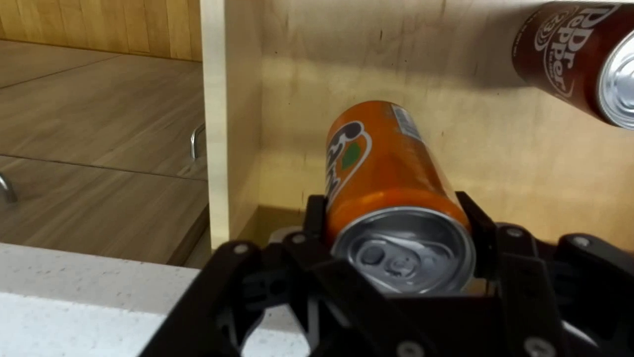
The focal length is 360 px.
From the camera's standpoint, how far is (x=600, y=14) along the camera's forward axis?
184 mm

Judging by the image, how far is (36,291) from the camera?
19.7 cm

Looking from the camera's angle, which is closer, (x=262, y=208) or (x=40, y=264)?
(x=40, y=264)

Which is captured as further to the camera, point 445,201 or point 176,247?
point 176,247

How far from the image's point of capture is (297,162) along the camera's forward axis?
12.54 inches

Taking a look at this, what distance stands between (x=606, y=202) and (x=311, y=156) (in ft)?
0.822

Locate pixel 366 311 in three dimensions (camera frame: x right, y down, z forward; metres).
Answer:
(0.011, 0.030, 0.083)

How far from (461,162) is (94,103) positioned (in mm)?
543

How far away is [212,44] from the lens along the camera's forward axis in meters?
0.205

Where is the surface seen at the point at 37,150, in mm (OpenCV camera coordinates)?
(-315, -31, 407)

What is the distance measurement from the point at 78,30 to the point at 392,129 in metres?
1.112

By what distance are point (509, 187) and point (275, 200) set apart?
0.669 feet

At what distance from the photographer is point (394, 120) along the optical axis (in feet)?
0.588

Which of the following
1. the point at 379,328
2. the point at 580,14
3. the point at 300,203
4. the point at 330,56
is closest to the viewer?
the point at 379,328

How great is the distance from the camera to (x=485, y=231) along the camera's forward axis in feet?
0.431

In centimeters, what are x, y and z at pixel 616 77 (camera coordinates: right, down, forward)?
(13.7, -4.7, 16.8)

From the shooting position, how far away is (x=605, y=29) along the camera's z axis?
173 millimetres

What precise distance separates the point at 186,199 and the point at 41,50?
0.795m

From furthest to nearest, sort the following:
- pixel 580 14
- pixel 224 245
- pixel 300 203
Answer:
1. pixel 300 203
2. pixel 580 14
3. pixel 224 245

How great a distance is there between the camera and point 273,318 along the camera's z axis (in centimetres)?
19.7

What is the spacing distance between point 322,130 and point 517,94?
0.498 feet

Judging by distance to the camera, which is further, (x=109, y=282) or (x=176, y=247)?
(x=176, y=247)

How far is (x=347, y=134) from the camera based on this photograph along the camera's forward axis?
17.7 centimetres
